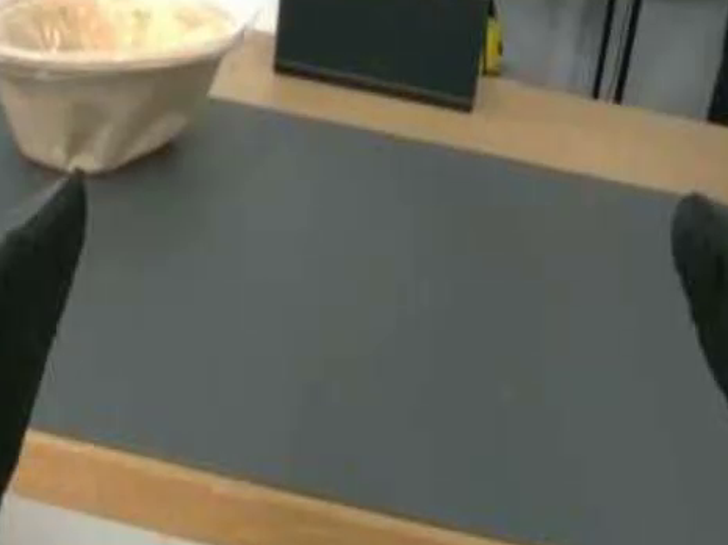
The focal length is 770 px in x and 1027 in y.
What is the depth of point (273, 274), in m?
0.42
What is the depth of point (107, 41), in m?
0.56
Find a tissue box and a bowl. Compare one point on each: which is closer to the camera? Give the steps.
Tissue box: at (364, 24), depth ≈ 72.5 cm
Bowl: at (102, 71), depth ≈ 42.7 cm
Depths: 42.7 < 72.5
Closer: bowl
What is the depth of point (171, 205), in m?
0.47
